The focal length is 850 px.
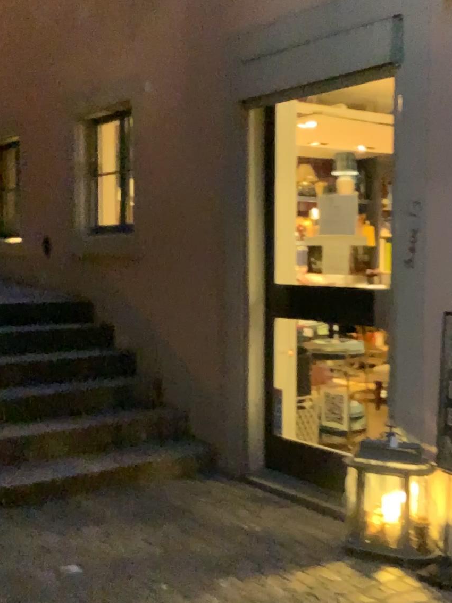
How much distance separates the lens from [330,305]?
448cm

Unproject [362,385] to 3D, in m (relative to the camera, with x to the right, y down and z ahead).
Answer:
(0.70, 0.43, 4.34)

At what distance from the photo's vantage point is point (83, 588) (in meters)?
3.32

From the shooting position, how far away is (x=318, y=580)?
336 centimetres

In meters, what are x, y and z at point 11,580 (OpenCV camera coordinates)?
(-0.84, 1.09, 3.39)

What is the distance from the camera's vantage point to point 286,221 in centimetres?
466

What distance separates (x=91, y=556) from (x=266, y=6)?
2.96 meters

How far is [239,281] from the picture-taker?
484 centimetres

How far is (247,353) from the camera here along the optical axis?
4855 mm

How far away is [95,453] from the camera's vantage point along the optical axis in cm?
489

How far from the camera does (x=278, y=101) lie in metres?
4.49

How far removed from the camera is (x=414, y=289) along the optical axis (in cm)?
379

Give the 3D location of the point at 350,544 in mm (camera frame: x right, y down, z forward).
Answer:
(555, 1080, 3773)
